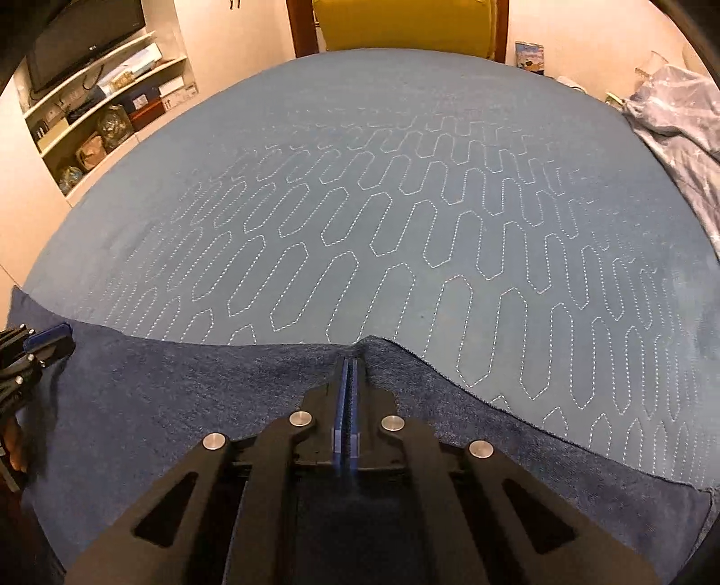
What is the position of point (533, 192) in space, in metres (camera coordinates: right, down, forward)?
(0.162, -0.102, 0.217)

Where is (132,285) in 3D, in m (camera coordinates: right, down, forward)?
(-0.205, -0.012, 0.185)

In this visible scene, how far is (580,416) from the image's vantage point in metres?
0.11

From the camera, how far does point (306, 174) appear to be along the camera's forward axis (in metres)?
0.24

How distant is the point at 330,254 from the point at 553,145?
1.179ft

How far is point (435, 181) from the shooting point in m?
0.23

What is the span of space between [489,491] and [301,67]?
3.548ft

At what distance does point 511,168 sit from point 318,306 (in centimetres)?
24.1

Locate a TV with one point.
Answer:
(85, 40)

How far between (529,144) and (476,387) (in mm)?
330

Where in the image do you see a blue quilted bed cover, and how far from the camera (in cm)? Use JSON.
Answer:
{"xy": [405, 202], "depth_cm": 21.0}

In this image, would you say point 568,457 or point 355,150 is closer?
point 568,457

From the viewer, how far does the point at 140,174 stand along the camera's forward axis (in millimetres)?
339

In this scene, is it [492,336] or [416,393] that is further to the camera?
[492,336]

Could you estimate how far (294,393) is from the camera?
0.12 meters

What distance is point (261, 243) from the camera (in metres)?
0.20

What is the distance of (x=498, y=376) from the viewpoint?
131 mm

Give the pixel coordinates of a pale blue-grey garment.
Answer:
[684, 131]

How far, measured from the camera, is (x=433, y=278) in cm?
16.8

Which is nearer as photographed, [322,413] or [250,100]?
[322,413]
